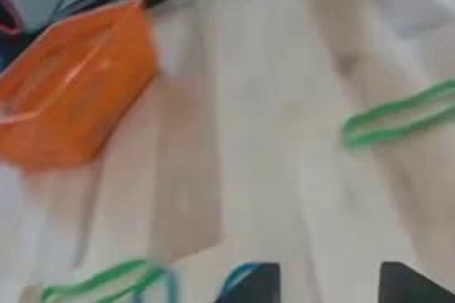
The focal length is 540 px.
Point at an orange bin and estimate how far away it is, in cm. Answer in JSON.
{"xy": [40, 121], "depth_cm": 35.9}
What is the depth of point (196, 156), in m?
0.346
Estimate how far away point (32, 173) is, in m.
0.425
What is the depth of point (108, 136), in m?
0.416
